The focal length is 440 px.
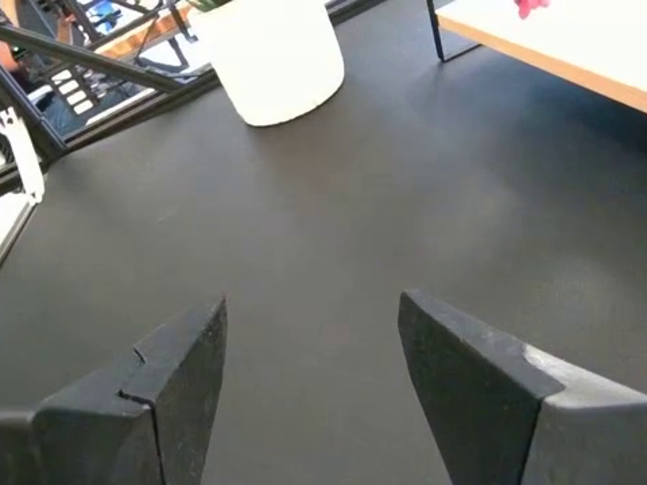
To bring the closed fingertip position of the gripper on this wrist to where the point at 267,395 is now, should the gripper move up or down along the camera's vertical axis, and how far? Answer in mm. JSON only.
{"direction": "down", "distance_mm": 58}

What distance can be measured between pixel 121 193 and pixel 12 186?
334 mm

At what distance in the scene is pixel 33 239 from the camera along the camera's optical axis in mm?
474

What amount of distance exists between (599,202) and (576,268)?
0.047 metres

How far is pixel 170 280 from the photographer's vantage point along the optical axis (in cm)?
32.3

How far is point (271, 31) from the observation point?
399 millimetres

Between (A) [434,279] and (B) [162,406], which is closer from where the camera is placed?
(B) [162,406]

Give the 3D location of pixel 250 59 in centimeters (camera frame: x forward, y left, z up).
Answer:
(41.3, 7.0, 17.4)

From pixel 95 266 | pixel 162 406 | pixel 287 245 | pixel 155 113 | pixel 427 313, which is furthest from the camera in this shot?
pixel 155 113

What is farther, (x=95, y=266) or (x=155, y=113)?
(x=155, y=113)

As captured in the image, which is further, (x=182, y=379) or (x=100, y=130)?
(x=100, y=130)

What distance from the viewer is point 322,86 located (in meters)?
0.445

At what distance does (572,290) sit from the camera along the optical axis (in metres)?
0.208

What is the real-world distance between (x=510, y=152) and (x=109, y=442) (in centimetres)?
29.7

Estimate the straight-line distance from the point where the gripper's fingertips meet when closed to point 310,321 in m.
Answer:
0.140

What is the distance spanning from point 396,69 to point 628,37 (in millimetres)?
228

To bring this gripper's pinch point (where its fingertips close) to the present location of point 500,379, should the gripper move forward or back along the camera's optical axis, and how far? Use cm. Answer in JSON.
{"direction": "back", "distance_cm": 4.0}

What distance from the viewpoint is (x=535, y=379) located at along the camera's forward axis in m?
0.067

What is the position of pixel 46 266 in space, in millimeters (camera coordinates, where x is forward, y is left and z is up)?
(414, 277, -24)

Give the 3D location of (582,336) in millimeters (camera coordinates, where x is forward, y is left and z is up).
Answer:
(191, -107, -39)

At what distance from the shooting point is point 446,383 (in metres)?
0.085

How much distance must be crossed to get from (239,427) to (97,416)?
183 mm

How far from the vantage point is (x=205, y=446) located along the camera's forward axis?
0.086m

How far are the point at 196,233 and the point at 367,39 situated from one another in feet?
1.138

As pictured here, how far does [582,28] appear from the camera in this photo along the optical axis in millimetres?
277

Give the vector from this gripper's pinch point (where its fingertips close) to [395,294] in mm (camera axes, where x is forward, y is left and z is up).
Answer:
(131, -38, -9)

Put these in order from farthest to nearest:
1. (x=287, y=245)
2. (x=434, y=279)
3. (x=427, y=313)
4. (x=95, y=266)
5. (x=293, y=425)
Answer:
(x=95, y=266)
(x=287, y=245)
(x=434, y=279)
(x=293, y=425)
(x=427, y=313)
